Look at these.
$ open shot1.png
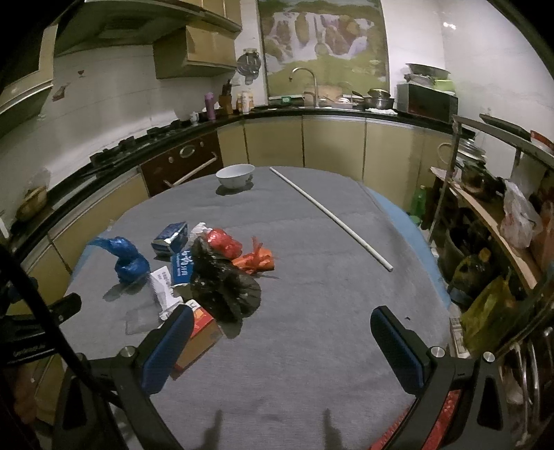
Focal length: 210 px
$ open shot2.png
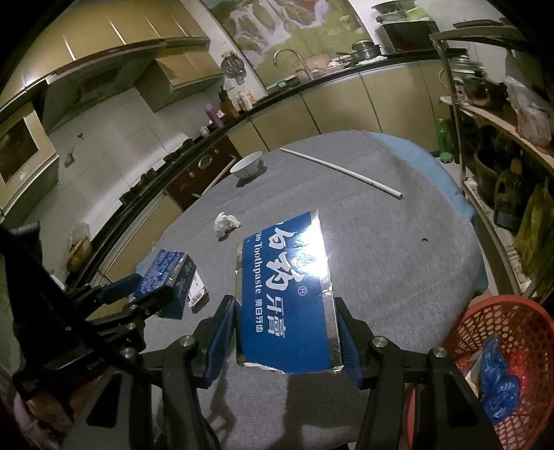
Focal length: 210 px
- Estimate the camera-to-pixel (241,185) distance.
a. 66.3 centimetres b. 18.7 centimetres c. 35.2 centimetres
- a. 66.3 centimetres
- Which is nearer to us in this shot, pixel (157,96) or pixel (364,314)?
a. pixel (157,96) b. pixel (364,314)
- b. pixel (364,314)
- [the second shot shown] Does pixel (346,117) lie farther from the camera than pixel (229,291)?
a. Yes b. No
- a. Yes
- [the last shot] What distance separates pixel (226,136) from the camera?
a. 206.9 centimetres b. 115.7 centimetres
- b. 115.7 centimetres
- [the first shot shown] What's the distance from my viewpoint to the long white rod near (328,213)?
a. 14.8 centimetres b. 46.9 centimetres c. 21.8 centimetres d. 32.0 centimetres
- b. 46.9 centimetres
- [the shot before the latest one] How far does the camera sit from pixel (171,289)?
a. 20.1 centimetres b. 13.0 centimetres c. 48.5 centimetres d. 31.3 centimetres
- d. 31.3 centimetres
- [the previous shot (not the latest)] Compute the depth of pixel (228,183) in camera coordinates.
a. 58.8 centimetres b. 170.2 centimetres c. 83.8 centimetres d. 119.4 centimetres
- a. 58.8 centimetres
